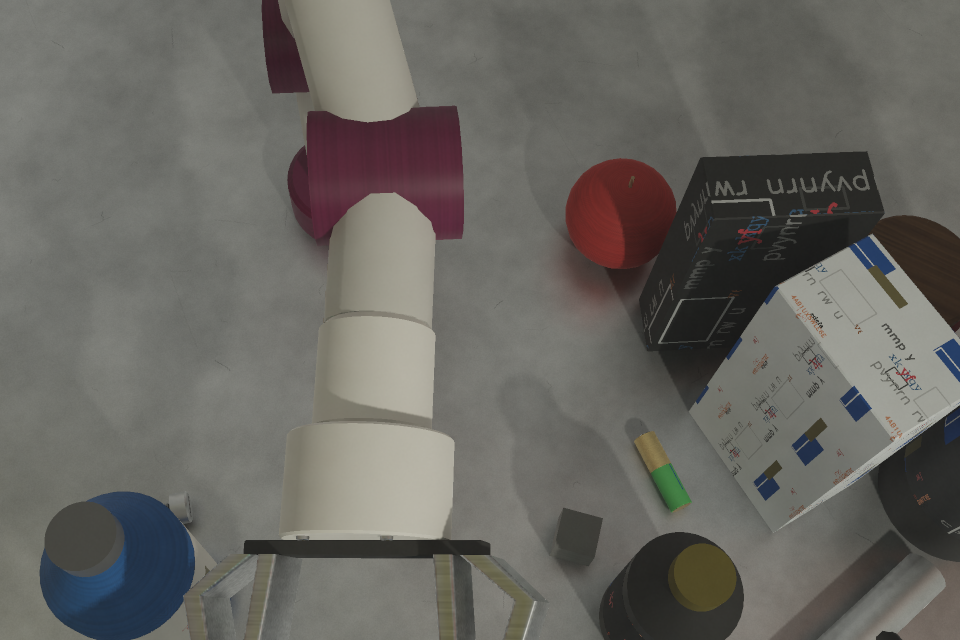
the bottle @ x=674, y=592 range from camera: 49 cm
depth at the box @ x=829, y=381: 49 cm
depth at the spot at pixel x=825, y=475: 54 cm
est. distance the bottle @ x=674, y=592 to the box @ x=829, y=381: 13 cm
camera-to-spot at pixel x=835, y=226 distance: 54 cm
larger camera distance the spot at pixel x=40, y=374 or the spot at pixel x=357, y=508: the spot at pixel x=40, y=374
